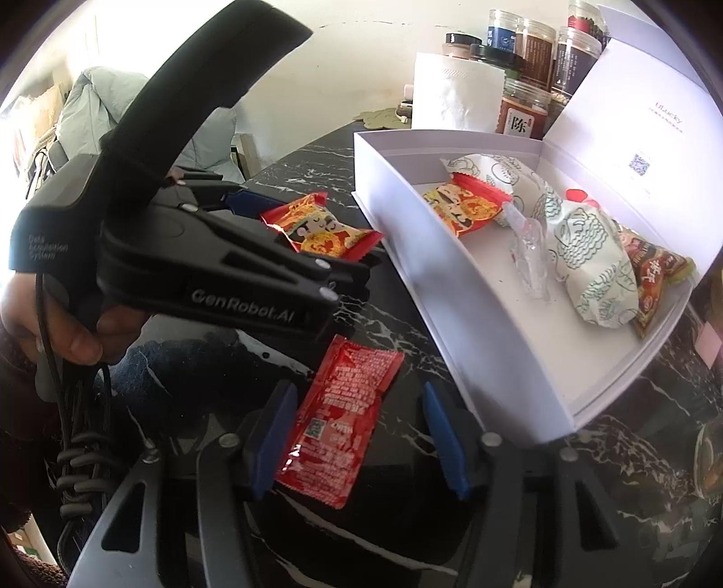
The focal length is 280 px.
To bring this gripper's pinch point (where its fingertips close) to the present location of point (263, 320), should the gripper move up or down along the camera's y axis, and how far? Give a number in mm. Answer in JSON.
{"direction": "up", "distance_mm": 34}

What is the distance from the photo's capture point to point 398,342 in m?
0.144

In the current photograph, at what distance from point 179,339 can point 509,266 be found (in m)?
0.223

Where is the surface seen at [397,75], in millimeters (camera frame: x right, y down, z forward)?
(73, -448, 378)

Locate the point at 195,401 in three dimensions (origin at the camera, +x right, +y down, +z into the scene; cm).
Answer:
(-8.7, 4.7, 12.4)

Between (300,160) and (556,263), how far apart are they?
11.00 inches

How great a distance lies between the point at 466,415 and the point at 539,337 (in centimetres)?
8.6

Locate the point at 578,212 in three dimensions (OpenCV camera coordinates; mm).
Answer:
(138, -63, 126)

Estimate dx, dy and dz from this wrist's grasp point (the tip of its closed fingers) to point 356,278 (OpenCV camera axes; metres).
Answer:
(-0.002, -0.056, 0.026)

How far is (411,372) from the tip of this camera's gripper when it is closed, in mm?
27

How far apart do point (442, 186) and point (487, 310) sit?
0.407 feet

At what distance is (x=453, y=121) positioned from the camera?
0.666 feet

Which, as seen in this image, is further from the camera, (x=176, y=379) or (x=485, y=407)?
(x=176, y=379)

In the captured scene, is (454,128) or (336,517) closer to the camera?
(336,517)

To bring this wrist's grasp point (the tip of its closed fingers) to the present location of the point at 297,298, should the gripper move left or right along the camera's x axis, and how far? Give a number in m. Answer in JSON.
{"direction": "left", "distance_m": 0.022}

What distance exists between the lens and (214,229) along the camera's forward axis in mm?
88

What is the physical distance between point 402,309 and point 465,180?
11.1 centimetres

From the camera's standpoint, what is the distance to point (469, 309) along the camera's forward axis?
0.342ft

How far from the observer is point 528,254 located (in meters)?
0.151

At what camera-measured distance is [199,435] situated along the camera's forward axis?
0.373 feet

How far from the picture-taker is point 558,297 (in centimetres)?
15.5

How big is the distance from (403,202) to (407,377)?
0.295 feet

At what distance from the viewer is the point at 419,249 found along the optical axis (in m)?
0.136

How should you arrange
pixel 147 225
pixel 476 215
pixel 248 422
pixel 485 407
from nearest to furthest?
pixel 147 225
pixel 248 422
pixel 485 407
pixel 476 215

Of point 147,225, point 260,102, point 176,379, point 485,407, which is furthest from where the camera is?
point 260,102

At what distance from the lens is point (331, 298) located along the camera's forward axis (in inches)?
3.96

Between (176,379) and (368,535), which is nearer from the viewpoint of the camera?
(368,535)
